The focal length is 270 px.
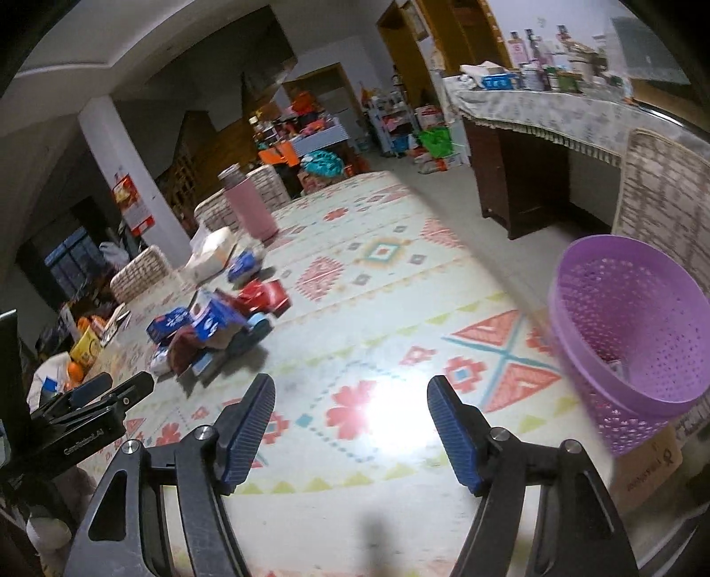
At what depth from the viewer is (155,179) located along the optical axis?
3.119 meters

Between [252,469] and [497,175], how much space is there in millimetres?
1644

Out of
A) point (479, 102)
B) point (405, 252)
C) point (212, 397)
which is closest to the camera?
point (212, 397)

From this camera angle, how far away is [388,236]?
0.387 metres

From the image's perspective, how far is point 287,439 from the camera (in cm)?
21.0

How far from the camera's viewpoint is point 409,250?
34.3 cm

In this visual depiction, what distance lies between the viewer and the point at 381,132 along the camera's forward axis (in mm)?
3453

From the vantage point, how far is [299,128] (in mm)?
2746

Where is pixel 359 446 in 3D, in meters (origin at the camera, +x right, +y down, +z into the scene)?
(0.007, 0.104, 0.184)

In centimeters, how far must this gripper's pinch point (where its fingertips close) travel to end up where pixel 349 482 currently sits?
9.5

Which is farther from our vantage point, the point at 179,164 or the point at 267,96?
the point at 267,96

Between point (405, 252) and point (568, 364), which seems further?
point (405, 252)

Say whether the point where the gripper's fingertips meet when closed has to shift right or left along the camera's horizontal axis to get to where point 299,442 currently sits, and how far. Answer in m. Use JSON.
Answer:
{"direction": "left", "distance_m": 0.043}

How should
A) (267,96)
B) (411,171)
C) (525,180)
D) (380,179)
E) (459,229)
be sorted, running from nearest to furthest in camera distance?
(380,179) → (525,180) → (459,229) → (411,171) → (267,96)

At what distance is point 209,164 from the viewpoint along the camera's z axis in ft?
11.640

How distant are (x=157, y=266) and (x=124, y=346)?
44.3 centimetres

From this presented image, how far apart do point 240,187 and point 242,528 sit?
0.577 m

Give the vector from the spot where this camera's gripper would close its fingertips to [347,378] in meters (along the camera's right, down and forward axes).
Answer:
(-0.004, 0.028, 0.106)

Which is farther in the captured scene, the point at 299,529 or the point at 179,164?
the point at 179,164

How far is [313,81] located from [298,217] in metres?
4.853

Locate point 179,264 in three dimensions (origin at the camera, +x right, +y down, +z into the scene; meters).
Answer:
(-1.978, -0.484, 2.697)

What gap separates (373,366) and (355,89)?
5.251m

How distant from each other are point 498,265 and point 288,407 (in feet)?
4.682

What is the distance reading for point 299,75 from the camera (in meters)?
3.392

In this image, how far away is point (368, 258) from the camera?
36.3 centimetres

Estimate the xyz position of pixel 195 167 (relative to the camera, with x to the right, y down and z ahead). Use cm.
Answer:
(-251.5, -226.2, 349.8)

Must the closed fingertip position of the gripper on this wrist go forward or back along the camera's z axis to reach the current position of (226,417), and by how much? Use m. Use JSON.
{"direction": "back", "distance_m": 0.047}
